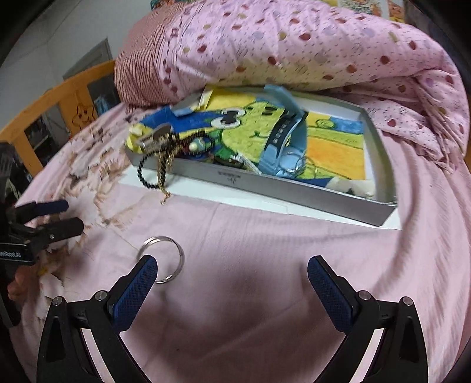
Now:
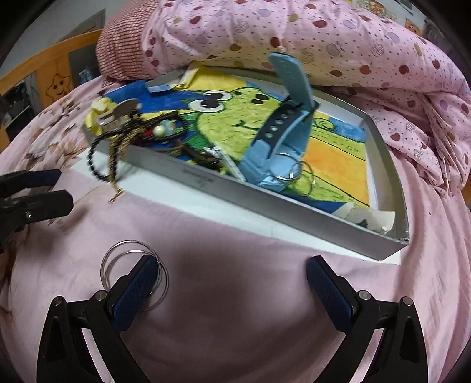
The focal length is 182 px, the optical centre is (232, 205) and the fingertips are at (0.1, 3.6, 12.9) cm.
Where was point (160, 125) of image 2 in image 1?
[193, 143]
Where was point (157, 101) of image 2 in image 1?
[184, 123]
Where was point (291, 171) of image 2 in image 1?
[297, 165]
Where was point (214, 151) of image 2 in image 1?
[238, 158]
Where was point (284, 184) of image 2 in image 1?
[293, 175]
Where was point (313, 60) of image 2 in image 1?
[307, 70]
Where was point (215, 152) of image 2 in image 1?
[239, 159]
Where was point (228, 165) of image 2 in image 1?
[250, 167]
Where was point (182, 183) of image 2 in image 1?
[218, 184]
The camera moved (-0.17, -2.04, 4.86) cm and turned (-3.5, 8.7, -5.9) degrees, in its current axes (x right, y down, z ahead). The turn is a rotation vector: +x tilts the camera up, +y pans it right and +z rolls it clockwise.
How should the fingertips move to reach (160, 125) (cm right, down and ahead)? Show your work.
In image 1: (193, 143)
Lens distortion: too large to triangulate
Depth by eye ≈ 15.6 cm
Right of the camera ≈ -7.1 cm
Down from the camera ≈ -7.8 cm
Offset = (right, down, depth) - fingertips = (-7.1, -7.8, 15.6) - (0.1, 3.6, 12.9) = (-7.2, -11.4, 2.7) cm
Between the fingers? no
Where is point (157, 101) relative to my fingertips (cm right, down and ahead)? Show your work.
In image 1: (184, 123)
Lens distortion: too large to triangulate
Depth by eye ≈ 23.5 cm
Right of the camera ≈ -11.8 cm
Down from the camera ≈ -16.4 cm
Offset = (right, down, depth) - fingertips = (-11.8, -16.4, 23.5) - (0.1, 3.6, 12.9) = (-11.9, -20.0, 10.6) cm
Between the fingers? no
